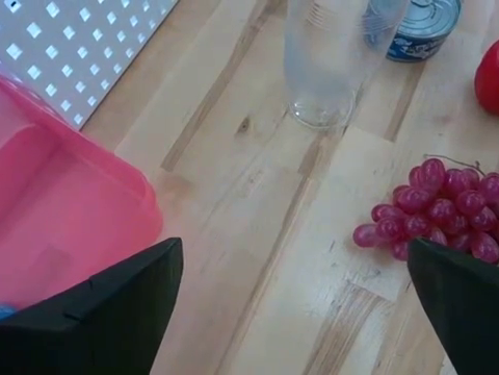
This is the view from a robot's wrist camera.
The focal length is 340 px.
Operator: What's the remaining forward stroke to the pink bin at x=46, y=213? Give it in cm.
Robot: around 16 cm
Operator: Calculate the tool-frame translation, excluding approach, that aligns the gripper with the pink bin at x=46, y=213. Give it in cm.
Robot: left: 19 cm, down: 6 cm
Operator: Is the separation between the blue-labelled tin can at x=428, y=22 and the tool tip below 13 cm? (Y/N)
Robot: N
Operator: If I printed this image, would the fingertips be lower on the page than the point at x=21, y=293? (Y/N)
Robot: N
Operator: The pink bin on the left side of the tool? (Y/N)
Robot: Y
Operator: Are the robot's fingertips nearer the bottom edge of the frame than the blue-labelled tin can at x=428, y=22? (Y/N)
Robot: Y
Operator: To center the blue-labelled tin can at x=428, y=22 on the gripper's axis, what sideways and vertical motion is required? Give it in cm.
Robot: right: 14 cm, up: 10 cm
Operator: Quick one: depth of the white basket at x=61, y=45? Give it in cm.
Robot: around 25 cm
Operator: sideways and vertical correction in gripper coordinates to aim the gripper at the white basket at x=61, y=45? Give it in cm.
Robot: left: 16 cm, up: 7 cm
